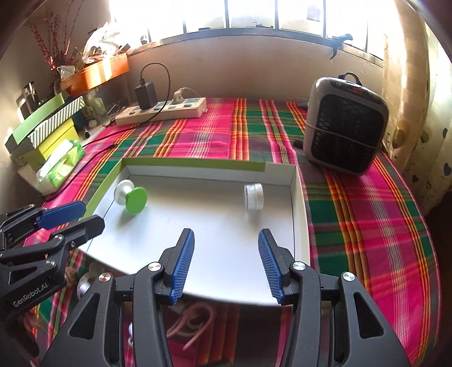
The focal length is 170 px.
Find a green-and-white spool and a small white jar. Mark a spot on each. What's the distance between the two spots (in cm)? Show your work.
Green-and-white spool: pixel (131, 196), depth ≈ 17.7 cm
Small white jar: pixel (253, 196), depth ≈ 17.5 cm
Gap in the image plane ≈ 13.5 cm
Depth gap = 17.7 − 17.5 = 0.2 cm
Total distance = √(gap in the image plane² + depth gap²) = √(13.5² + 0.2²) = 13.5 cm
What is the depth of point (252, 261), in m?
0.151
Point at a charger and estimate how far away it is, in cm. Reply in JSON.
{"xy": [146, 96], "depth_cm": 35.8}
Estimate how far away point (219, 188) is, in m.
0.214
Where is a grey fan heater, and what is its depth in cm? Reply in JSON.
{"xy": [346, 127], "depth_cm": 17.0}
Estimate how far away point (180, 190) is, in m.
0.216
